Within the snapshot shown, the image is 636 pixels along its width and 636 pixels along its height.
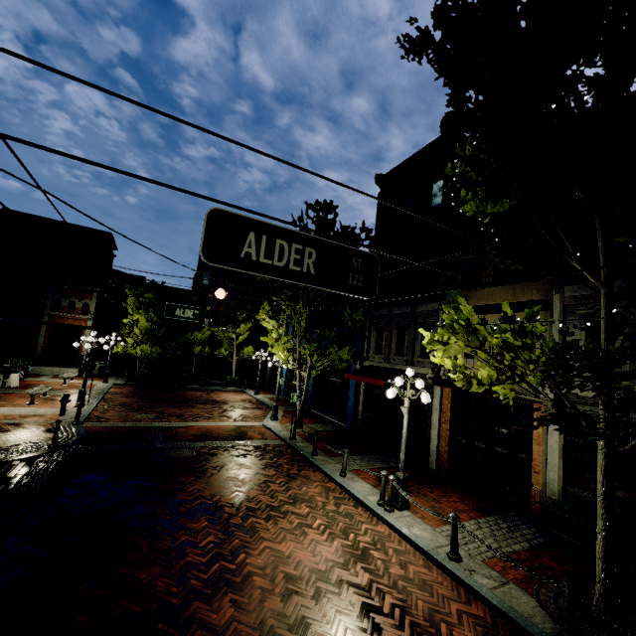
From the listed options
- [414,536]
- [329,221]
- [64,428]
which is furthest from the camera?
[329,221]

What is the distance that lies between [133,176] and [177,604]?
5.92 m

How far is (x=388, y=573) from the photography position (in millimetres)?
5996

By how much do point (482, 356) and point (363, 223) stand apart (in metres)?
13.0

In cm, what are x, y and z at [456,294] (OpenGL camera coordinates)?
(253, 43, -579)

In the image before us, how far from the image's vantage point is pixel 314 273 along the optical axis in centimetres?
296

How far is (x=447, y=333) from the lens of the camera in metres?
5.80

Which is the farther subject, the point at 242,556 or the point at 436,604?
the point at 242,556

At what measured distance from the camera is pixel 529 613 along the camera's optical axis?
17.0 feet

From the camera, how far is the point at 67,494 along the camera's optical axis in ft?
24.8

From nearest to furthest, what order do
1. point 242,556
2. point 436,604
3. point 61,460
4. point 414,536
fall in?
point 436,604, point 242,556, point 414,536, point 61,460

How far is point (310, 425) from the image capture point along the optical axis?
16.8m

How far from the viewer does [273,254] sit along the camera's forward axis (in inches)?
110

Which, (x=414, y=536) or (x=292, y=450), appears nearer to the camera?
(x=414, y=536)

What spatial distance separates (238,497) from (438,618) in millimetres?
5197

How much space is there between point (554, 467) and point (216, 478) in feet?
31.3

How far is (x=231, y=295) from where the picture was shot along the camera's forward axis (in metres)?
7.18

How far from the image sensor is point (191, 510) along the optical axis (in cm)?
746

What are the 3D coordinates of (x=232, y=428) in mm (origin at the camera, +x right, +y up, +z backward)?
(-4059, -5232, -15016)

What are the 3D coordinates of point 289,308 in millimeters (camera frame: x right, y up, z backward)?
(-1380, 460, -15492)

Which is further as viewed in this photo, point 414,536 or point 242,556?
point 414,536

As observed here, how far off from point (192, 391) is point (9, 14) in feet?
382

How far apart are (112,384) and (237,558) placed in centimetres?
2176
